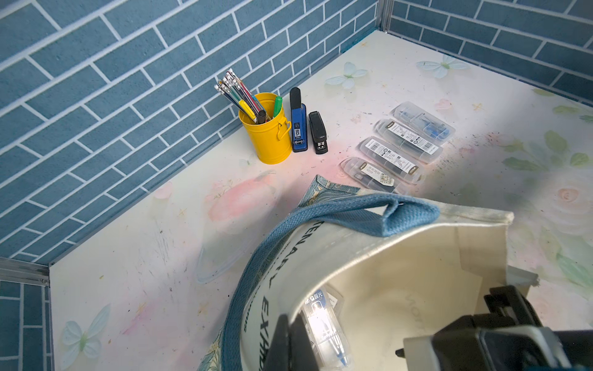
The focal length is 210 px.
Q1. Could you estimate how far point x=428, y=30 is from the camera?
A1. 59.9 centimetres

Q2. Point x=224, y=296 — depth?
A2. 38.8 centimetres

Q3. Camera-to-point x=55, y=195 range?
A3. 45.0 centimetres

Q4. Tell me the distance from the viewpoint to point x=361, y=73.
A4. 60.4 centimetres

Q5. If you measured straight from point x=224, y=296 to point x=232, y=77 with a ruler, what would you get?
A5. 38.3 centimetres

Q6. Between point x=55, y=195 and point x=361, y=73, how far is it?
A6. 80.7 centimetres

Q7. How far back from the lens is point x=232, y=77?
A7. 39.0 centimetres

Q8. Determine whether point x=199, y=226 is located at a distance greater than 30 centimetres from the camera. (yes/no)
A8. yes

